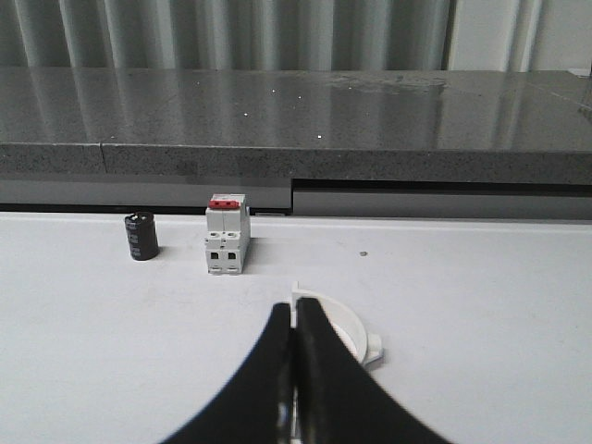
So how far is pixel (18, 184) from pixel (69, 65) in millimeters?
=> 624 mm
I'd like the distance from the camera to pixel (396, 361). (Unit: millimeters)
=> 362 mm
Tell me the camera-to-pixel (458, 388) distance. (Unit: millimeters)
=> 337 mm
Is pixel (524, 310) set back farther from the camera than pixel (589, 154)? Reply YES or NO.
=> NO
